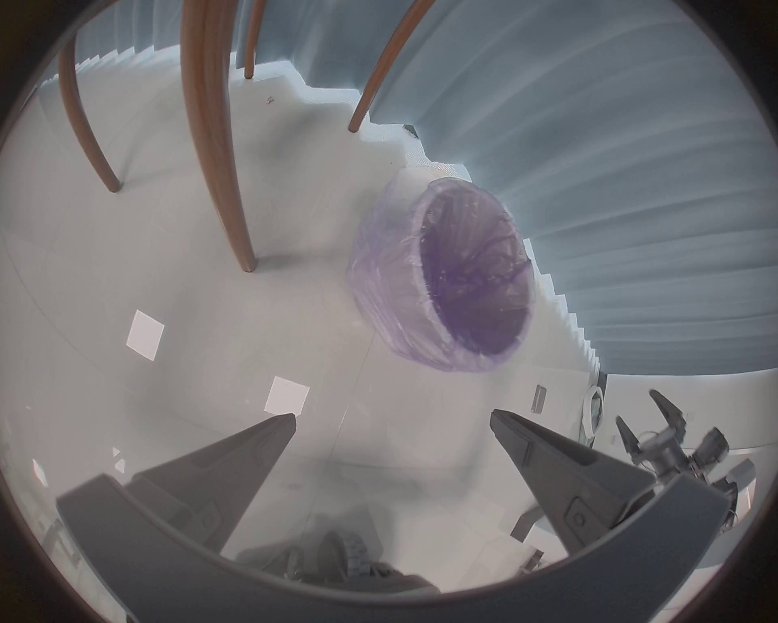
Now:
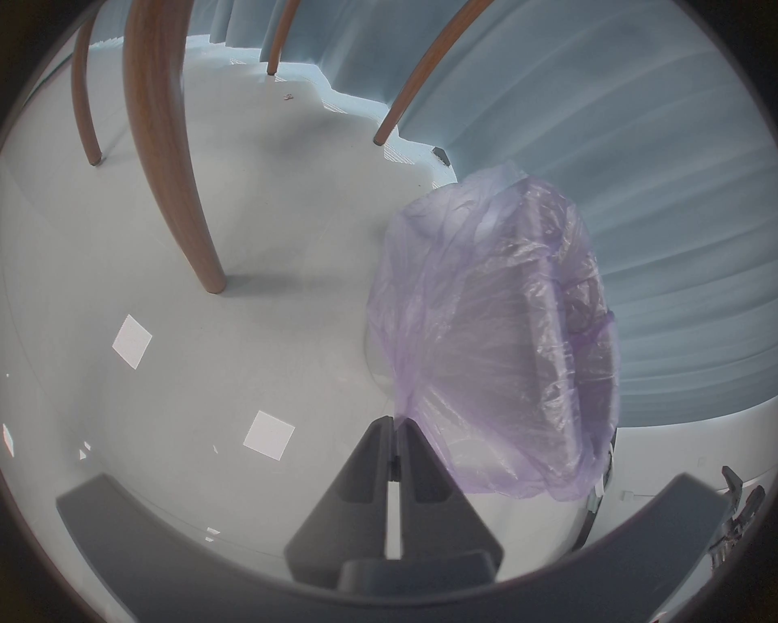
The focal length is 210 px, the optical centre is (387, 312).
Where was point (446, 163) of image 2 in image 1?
[416, 137]
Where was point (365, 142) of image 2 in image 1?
[342, 130]
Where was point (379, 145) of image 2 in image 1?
[354, 132]
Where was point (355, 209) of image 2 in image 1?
[339, 194]
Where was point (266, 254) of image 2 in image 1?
[279, 239]
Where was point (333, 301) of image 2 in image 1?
[331, 266]
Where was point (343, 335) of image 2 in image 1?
[340, 289]
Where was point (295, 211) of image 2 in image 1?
[294, 203]
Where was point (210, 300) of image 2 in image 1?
[245, 277]
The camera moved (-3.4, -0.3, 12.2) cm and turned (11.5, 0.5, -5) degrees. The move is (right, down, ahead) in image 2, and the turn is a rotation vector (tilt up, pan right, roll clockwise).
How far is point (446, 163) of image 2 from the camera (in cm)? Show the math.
In image 1: (416, 137)
Lens distortion: too large to triangulate
Estimated depth ≈ 48.7 cm
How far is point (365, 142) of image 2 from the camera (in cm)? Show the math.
In image 1: (342, 130)
Lens distortion: too large to triangulate
Estimated depth ≈ 37.3 cm
